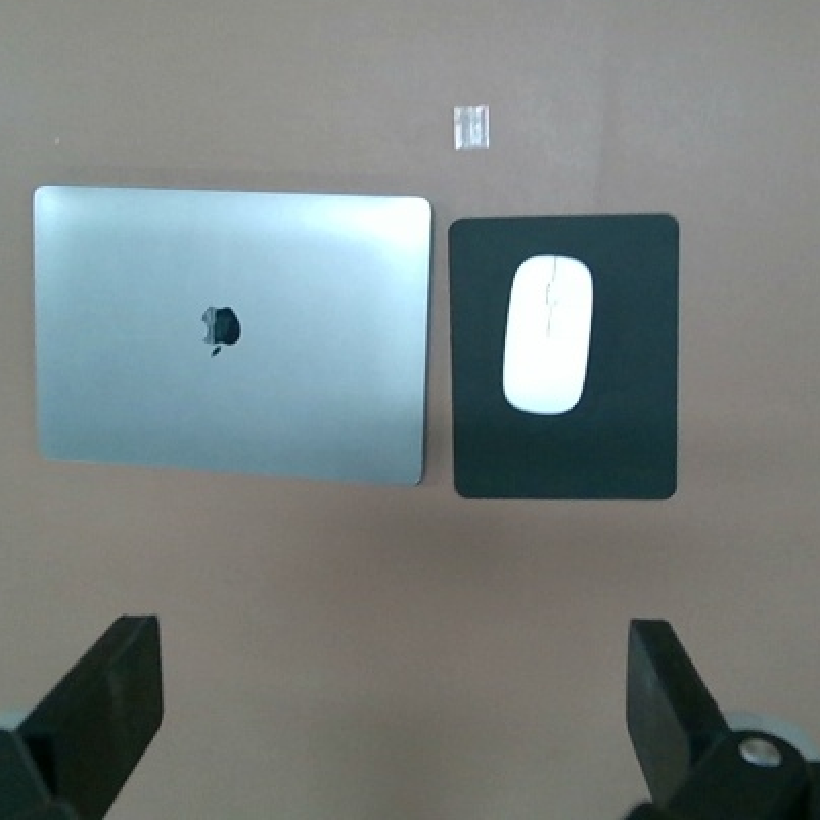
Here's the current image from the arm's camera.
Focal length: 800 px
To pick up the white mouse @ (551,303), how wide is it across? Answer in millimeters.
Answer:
59 millimeters
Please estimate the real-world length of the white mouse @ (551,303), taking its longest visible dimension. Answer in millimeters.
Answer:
115 millimeters
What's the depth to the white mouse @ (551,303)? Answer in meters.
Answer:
0.570 meters
